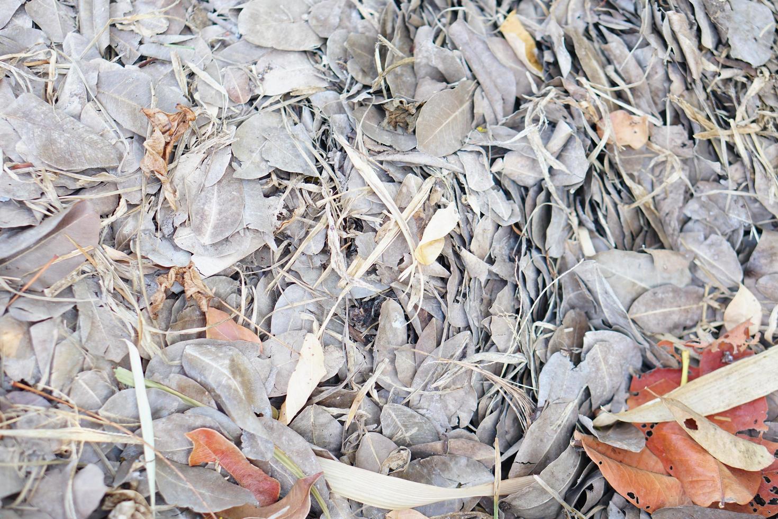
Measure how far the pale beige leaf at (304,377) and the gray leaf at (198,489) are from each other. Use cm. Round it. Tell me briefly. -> Straight-line distance, the pale beige leaf at (304,377) to the gray leaf at (198,489): 7 cm.
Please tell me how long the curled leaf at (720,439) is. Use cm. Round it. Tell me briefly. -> The object referred to as the curled leaf at (720,439) is roughly 6 cm long.
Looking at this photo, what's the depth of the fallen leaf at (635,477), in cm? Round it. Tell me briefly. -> The camera sees the fallen leaf at (635,477) at a depth of 33 cm.
